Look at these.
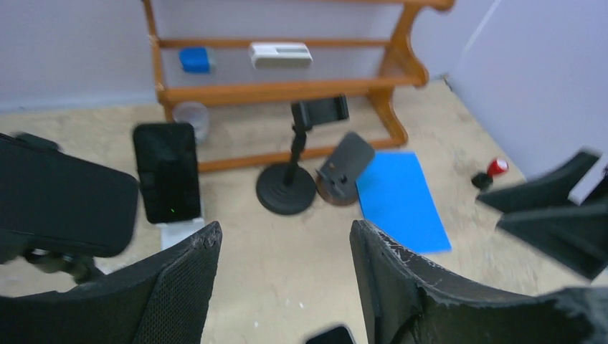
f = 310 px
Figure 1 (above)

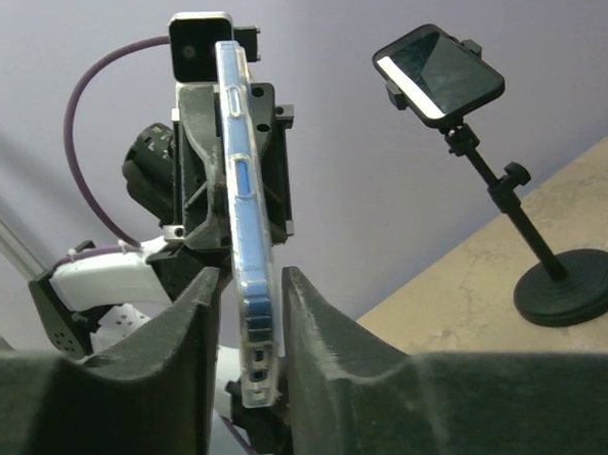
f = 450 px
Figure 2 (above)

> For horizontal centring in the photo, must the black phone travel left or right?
left
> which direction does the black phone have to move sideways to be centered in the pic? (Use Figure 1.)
right
